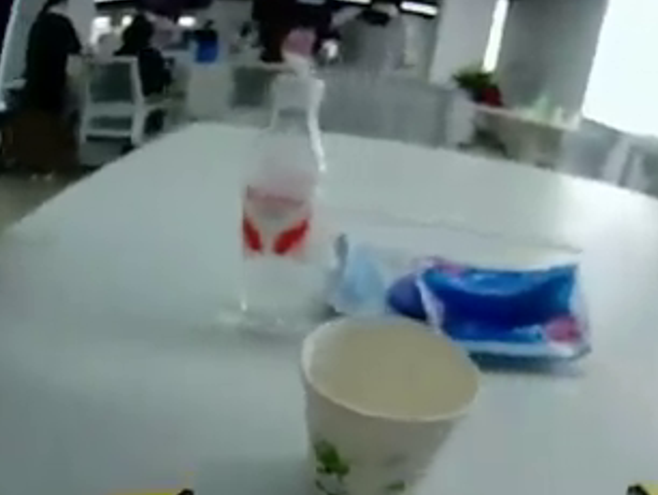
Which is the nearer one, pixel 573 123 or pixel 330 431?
pixel 330 431

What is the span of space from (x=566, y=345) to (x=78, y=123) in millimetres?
3536

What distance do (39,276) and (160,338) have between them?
6.75 inches

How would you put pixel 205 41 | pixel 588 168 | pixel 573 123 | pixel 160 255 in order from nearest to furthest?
pixel 160 255 → pixel 588 168 → pixel 573 123 → pixel 205 41

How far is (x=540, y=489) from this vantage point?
208mm

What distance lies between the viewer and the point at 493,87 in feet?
11.067

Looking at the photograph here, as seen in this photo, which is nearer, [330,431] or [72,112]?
[330,431]

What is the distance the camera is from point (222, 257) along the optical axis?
17.31 inches

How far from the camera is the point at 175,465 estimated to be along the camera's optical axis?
8.30 inches

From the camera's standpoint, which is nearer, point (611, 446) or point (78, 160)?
point (611, 446)

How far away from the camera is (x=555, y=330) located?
32.4 centimetres

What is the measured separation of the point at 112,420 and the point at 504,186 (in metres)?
0.810

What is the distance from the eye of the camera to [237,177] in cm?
69.4

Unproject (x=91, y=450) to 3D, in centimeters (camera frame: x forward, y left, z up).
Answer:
(21.0, 13.6, -10.5)

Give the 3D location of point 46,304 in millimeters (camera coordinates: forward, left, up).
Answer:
(331, 242, -40)

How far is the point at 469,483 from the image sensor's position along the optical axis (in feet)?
0.702

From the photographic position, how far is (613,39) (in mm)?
3421

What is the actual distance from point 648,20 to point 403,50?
2353 millimetres

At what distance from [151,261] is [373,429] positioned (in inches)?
12.92

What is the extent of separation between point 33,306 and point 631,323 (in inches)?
22.45

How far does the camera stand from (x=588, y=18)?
3.839 metres

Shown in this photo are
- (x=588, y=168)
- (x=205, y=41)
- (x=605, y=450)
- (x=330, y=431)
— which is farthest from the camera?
(x=205, y=41)

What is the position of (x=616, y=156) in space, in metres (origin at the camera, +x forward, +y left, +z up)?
(2.649, -1.930, 0.686)
